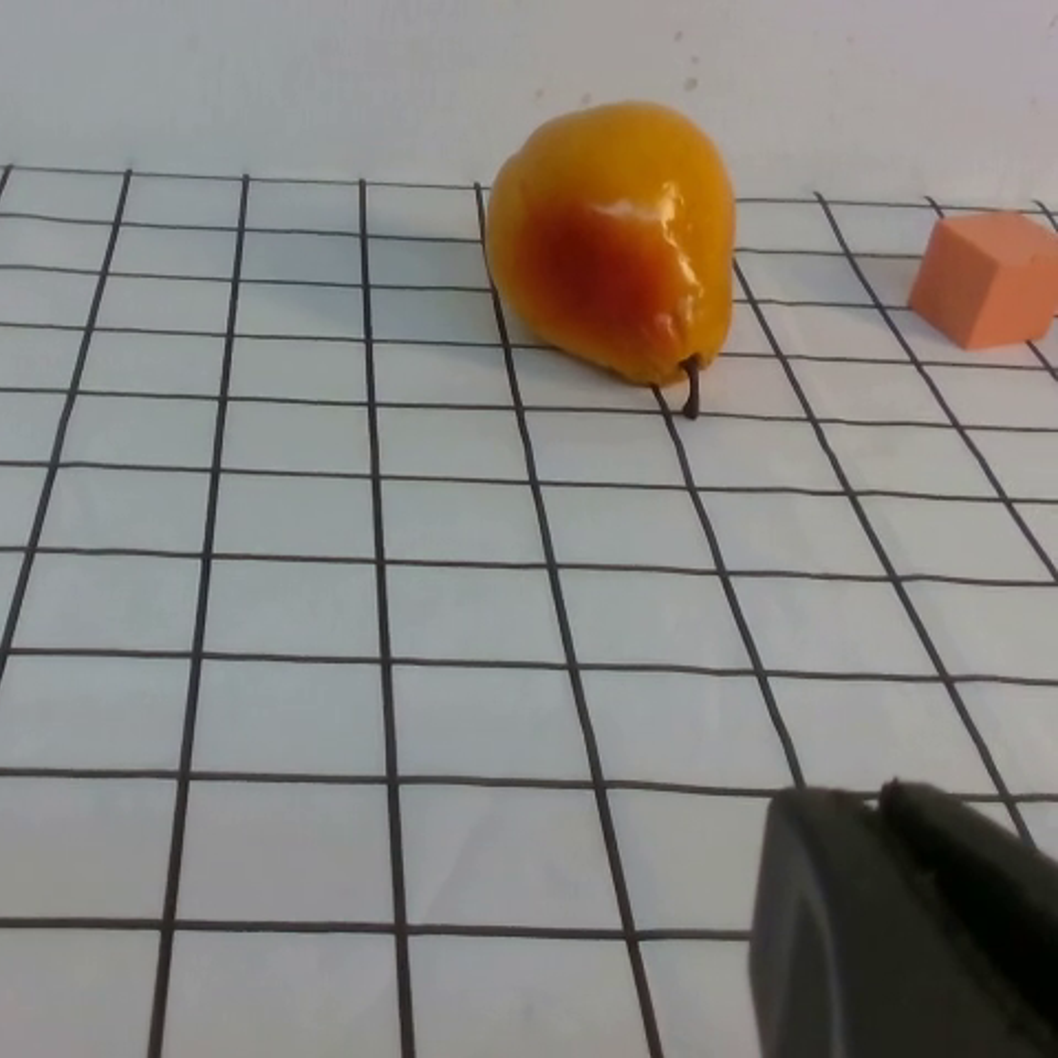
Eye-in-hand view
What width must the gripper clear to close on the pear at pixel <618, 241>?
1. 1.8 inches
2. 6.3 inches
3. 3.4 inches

3

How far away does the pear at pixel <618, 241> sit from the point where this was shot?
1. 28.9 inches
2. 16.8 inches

2

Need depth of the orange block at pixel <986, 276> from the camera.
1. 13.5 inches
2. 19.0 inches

2

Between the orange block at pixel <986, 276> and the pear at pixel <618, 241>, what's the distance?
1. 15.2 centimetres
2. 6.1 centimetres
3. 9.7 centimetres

1

